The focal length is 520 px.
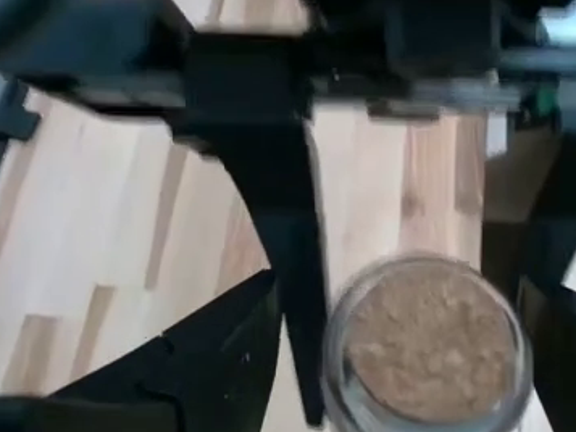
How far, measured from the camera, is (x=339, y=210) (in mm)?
419

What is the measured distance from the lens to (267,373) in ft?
0.311

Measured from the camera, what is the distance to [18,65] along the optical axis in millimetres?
108

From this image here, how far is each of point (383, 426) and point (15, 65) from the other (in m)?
0.097

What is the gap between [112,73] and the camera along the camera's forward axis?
0.350 ft

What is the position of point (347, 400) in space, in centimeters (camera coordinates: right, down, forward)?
(1.1, 3.2, 9.1)

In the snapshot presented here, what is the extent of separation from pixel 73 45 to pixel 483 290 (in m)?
0.092

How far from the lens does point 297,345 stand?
0.411 feet

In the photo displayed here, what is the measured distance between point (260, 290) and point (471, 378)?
0.039 meters

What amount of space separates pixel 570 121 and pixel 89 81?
3.88 inches

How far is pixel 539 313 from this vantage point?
89mm

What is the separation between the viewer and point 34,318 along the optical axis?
0.401m

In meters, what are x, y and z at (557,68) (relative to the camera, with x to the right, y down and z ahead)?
(0.062, -0.034, 0.113)

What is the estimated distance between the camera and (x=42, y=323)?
0.400 meters

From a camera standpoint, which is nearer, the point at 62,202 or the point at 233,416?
the point at 233,416

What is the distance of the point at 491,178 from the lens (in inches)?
5.80

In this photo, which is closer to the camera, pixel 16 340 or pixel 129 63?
pixel 129 63

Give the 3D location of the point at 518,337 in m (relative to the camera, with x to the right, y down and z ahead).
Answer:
(0.041, 0.022, 0.089)

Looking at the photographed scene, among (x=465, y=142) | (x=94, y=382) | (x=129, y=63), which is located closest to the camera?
(x=94, y=382)

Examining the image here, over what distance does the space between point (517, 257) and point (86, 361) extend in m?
0.345

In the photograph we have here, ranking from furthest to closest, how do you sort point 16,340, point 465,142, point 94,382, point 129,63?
point 465,142
point 16,340
point 129,63
point 94,382

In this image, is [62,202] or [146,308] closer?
[146,308]
